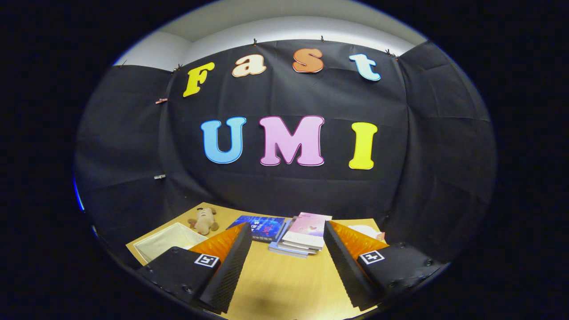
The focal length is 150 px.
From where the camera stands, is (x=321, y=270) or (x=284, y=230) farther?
(x=284, y=230)

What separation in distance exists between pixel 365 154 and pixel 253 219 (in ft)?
2.38

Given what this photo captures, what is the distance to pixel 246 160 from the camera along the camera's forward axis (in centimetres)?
83.9

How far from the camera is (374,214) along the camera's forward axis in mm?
785

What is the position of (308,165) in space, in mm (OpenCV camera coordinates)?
(109, -5, 790)

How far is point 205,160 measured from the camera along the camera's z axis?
890 millimetres

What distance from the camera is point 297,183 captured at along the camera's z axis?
815mm

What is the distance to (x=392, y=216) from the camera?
74.8 centimetres

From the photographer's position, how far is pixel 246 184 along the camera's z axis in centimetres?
86.9

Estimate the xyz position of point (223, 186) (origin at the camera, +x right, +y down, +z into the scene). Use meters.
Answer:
(-0.434, 0.162, 0.906)

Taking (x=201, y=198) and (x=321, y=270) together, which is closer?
(x=321, y=270)

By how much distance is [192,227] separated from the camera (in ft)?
1.88

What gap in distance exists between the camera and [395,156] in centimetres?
70.9

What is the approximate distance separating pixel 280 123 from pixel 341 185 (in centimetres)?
52.3

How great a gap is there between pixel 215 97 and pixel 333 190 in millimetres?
1009

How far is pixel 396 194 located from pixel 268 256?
86.9 cm

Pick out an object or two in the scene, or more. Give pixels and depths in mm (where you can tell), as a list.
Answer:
- wooden table (284, 284)
- blue book (260, 226): 590 mm
- small plush toy (204, 221): 614 mm
- white fabric storage box (166, 242)

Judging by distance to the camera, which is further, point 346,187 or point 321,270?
point 346,187
